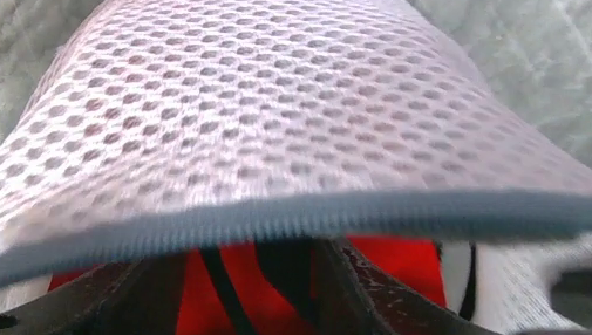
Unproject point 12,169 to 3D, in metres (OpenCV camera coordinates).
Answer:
(-0.042, 0.000, 0.072)

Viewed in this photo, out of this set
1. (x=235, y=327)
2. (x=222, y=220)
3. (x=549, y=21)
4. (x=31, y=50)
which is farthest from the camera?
(x=549, y=21)

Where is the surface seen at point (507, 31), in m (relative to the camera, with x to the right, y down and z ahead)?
(0.086, -0.056, 0.211)

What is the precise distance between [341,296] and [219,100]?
0.041 metres

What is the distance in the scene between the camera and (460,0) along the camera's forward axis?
205mm

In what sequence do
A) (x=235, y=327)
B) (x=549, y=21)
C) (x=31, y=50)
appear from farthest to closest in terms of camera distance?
(x=549, y=21) > (x=31, y=50) > (x=235, y=327)

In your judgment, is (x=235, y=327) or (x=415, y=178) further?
(x=235, y=327)

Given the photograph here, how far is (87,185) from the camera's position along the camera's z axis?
0.222ft

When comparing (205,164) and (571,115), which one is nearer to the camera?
(205,164)

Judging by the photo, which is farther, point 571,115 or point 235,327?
point 571,115

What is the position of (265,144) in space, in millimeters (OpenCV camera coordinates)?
(-4, -3, 69)

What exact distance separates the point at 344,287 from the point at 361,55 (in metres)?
0.042

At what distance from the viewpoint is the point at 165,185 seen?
6.5 centimetres

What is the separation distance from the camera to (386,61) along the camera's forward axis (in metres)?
0.084

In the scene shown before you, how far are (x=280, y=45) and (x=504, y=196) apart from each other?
4.5 centimetres

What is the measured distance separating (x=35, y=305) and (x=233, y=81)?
51 millimetres

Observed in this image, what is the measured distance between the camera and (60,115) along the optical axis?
0.078 meters

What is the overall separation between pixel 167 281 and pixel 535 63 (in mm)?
178

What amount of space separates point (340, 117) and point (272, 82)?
0.013m

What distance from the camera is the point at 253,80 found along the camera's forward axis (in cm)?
8.0

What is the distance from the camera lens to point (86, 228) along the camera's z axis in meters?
0.063

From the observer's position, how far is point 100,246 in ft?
0.200

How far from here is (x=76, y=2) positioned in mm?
187
